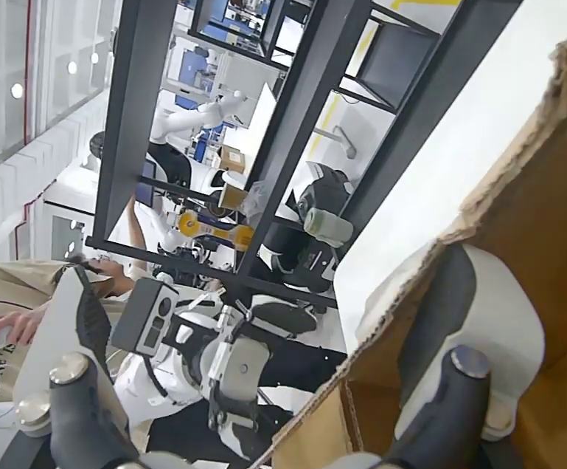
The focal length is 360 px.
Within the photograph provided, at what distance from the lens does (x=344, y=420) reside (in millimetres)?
239

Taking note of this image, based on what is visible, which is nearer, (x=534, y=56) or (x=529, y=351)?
(x=529, y=351)

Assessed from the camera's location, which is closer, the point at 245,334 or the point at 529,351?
the point at 529,351

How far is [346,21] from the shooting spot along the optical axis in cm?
51.7

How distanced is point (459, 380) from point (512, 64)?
461 millimetres

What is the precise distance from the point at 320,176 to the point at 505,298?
4.473ft

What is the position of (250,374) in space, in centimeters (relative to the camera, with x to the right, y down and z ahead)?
(-3.1, 12.4, 32.0)

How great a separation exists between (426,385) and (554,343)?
24.4cm

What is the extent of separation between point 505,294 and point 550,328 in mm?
207

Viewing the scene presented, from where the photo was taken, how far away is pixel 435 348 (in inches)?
3.22

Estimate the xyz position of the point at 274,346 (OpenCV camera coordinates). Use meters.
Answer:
(-0.010, 0.101, 0.325)

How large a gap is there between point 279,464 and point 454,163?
1.278ft

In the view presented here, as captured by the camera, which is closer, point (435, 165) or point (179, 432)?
point (435, 165)

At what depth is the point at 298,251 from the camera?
1.436 metres

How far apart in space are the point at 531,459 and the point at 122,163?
2.390 ft

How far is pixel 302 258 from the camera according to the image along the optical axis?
4.620 ft

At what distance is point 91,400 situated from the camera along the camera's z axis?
0.237ft

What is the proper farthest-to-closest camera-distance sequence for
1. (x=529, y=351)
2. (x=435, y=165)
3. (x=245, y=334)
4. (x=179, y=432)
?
(x=179, y=432)
(x=435, y=165)
(x=245, y=334)
(x=529, y=351)

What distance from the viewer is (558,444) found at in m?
0.251

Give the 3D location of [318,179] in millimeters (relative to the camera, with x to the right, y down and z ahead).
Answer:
(125, -212, 1400)

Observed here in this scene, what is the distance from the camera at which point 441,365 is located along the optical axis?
7.4 centimetres

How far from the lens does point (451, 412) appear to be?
0.066m

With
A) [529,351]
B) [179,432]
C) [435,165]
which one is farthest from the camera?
[179,432]
